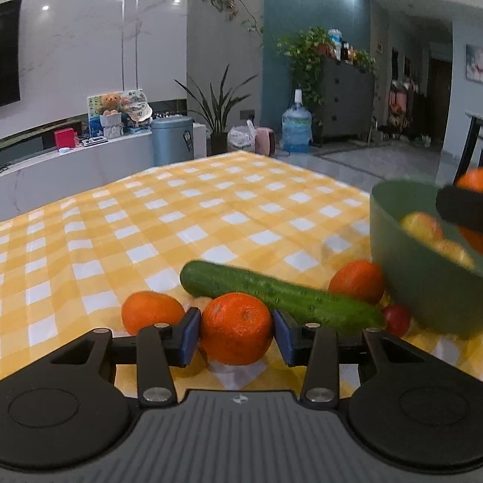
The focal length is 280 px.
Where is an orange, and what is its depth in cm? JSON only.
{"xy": [237, 327], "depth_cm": 12.7}
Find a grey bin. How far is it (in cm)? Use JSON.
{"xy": [171, 133], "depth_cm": 141.2}
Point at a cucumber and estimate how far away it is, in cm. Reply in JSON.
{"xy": [202, 279], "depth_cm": 21.2}
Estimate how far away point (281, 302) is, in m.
0.186
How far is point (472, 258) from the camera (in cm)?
24.7
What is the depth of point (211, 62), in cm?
180.4
